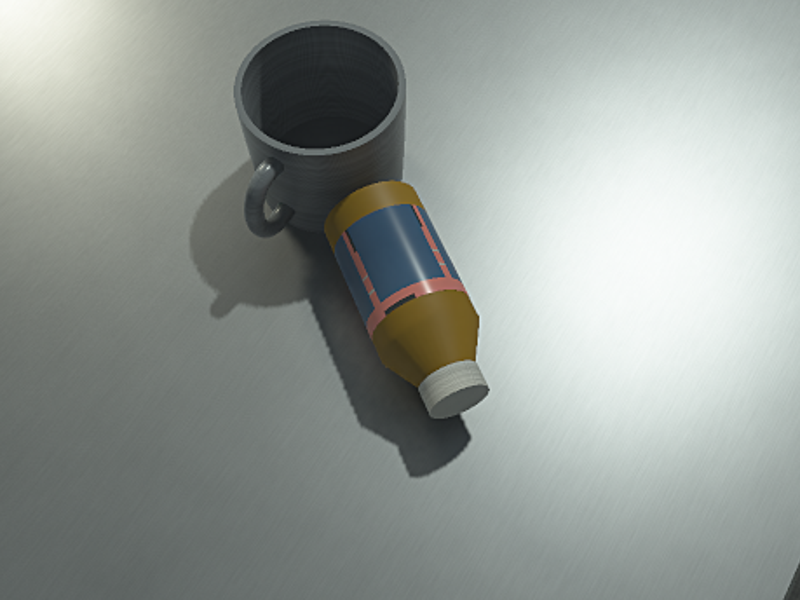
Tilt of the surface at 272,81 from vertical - 2°
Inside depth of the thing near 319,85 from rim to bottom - 7.1 centimeters
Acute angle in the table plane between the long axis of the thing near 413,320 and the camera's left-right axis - 68°
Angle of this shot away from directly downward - 28°
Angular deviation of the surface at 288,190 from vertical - 2°
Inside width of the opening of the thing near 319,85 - 7.8 centimeters
